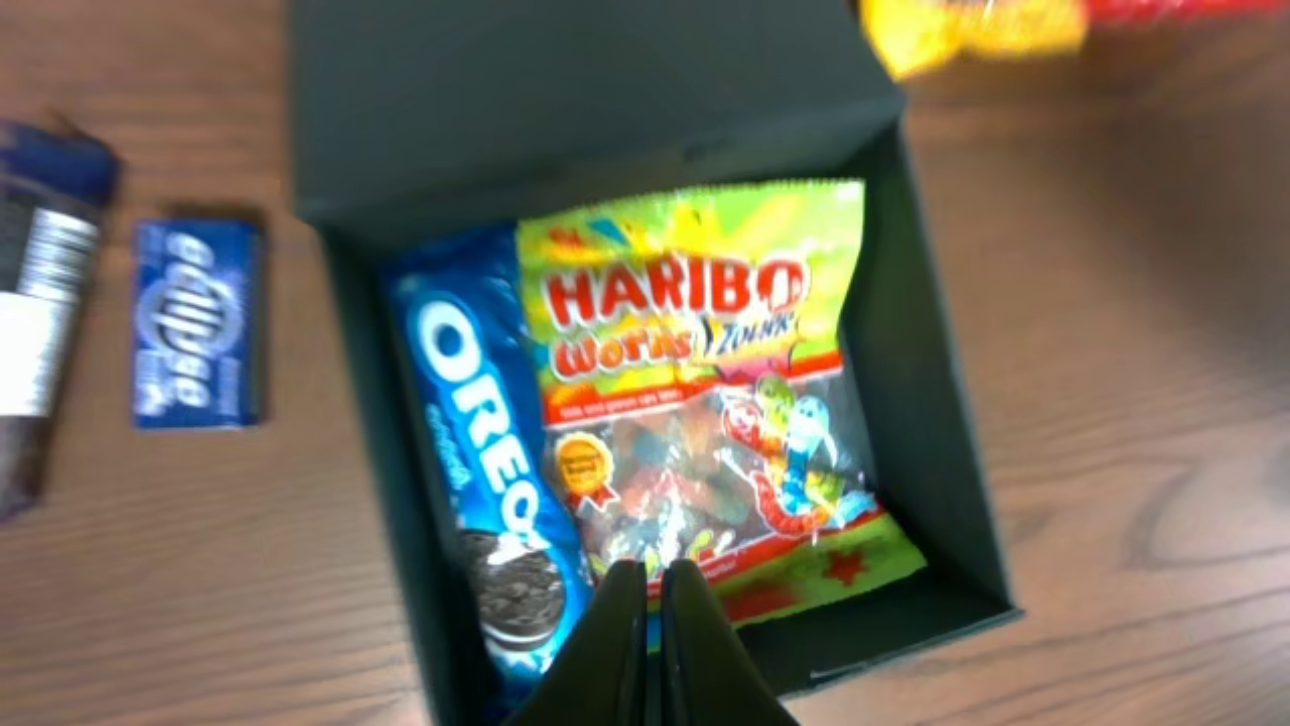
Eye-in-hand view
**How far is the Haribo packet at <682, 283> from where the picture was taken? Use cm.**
26.6 centimetres

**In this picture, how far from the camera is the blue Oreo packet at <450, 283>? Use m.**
0.235 metres

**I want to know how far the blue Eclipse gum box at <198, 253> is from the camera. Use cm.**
23.6 centimetres

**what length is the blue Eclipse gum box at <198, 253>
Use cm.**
7.5 centimetres

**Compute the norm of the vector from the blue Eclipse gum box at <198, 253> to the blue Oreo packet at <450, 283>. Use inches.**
3.7 inches

